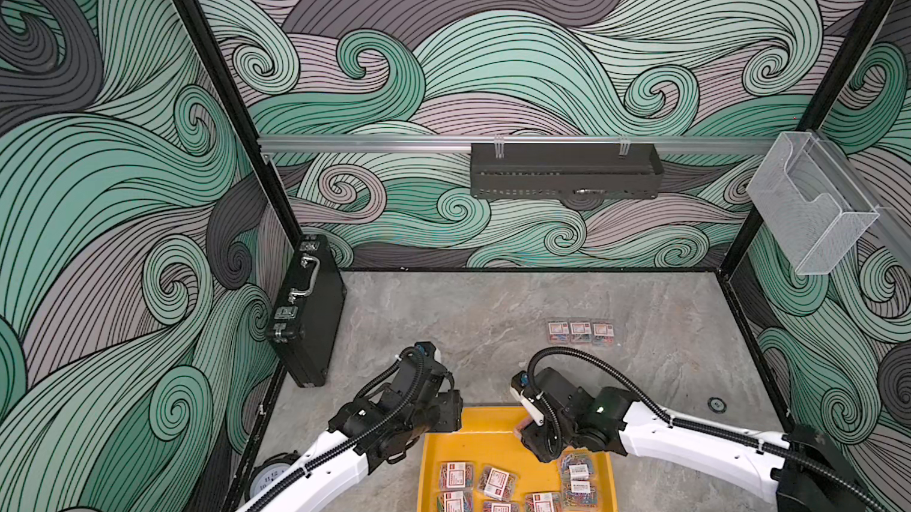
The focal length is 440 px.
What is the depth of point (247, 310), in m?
0.975
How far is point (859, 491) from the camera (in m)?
0.397
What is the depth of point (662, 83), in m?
0.887
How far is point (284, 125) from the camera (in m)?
0.956
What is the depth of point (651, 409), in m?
0.536
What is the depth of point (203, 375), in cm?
83.4
